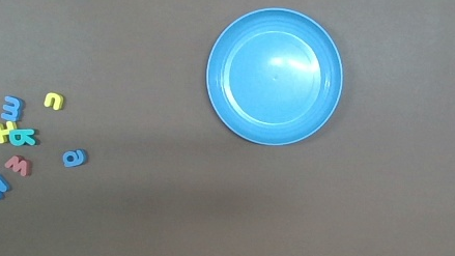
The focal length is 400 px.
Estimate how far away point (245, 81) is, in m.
0.603
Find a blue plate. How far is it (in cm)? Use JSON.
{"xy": [276, 76], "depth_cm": 60.1}
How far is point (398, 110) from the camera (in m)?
0.606
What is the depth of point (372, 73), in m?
0.600
